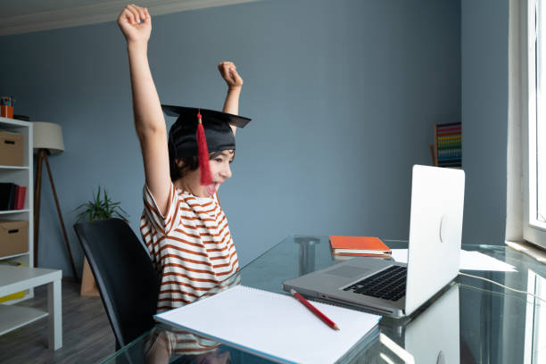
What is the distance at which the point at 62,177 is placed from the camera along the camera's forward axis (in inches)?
147

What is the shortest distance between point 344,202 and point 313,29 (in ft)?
4.90

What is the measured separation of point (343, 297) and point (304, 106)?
8.15 feet

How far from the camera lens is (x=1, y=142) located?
310 centimetres

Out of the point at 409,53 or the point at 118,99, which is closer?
the point at 409,53

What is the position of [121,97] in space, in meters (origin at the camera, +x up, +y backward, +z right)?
(0.86, -3.55, -1.54)

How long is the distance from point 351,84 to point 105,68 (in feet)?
8.24

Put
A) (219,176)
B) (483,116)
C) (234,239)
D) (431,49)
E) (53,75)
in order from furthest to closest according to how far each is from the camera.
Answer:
(53,75) > (234,239) > (431,49) > (483,116) > (219,176)

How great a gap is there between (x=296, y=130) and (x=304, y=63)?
578 mm

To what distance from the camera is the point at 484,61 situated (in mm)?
1709

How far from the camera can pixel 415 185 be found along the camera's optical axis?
58 centimetres

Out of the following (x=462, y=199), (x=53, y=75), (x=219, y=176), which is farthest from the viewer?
(x=53, y=75)

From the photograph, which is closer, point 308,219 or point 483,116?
point 483,116

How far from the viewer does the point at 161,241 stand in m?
0.97

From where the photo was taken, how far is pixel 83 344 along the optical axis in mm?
2217

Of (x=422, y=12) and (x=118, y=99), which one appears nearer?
(x=422, y=12)

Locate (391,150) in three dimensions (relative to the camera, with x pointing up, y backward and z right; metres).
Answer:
(0.25, -2.79, 0.95)

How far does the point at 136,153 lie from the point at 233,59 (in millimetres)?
1348

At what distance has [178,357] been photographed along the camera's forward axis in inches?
18.7

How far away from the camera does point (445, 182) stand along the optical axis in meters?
0.73

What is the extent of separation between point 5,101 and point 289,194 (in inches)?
108

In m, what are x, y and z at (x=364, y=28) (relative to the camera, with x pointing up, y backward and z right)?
(1.26, -2.84, 0.75)

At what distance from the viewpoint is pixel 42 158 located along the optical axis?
3.65 meters
